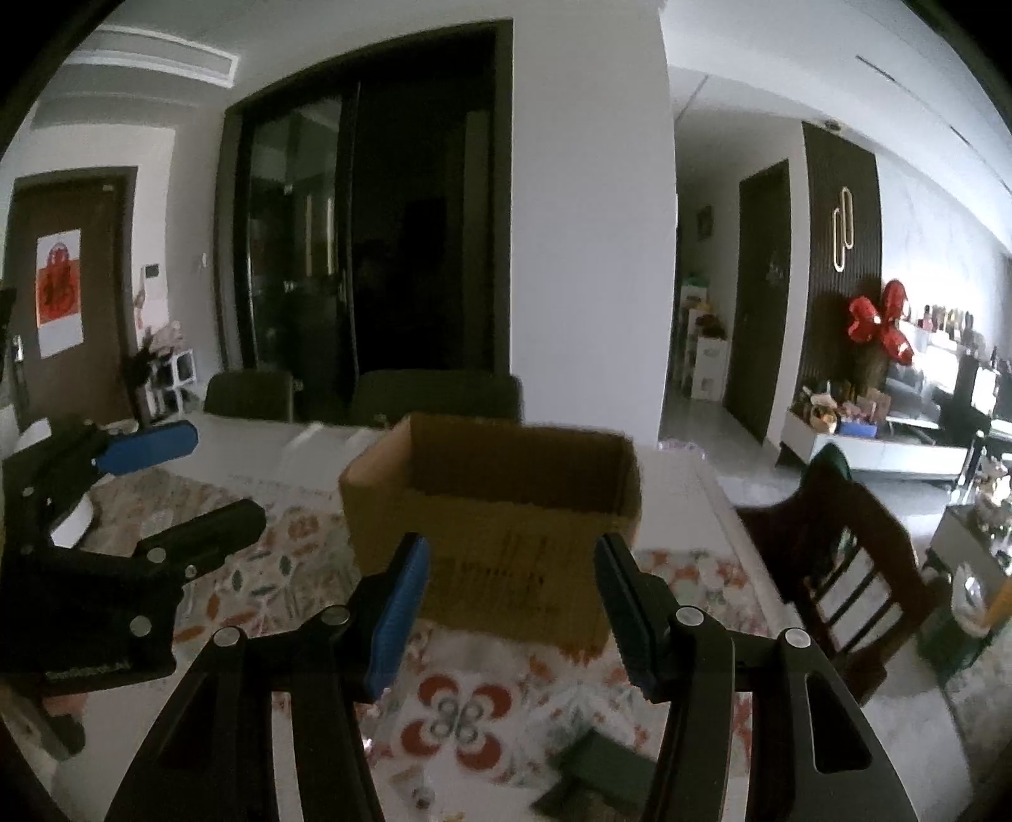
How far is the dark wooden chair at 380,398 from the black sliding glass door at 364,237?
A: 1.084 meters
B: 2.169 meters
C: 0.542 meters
A
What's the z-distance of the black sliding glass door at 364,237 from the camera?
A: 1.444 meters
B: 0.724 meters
A
